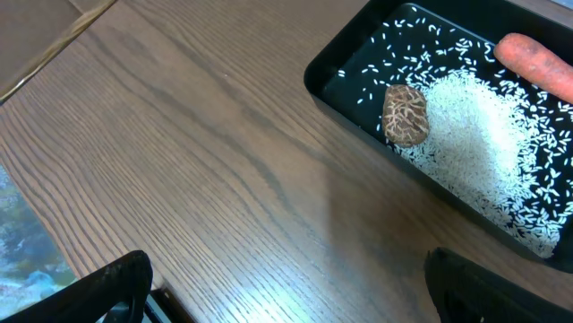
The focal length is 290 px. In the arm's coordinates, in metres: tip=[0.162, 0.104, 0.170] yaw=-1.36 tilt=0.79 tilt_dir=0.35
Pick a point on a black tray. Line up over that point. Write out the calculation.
Black tray: at (466, 16)
Where the gripper would land: (314, 261)
Error right in the image ≈ 0.163 m
Error up in the image ≈ 0.239 m
Image right, in the arm's axes = (cos(yaw), sin(yaw)) = (cos(-1.36), sin(-1.36)) = (0.209, -0.978)
Image up, in the arm's axes = (-sin(yaw), cos(yaw)) = (0.978, 0.209)
Move = error right · image right + error up · image up = 0.163 · (0.209, -0.978) + 0.239 · (0.978, 0.209) = (0.268, -0.109) m
Target = tip + move = (0.162, 0.104) + (0.268, -0.109) = (0.430, -0.005) m
Distance to move = √(0.268² + (-0.109)²) = 0.289 m
Already lined up (within 0.02 m)? 0.289 ≥ 0.02, so no
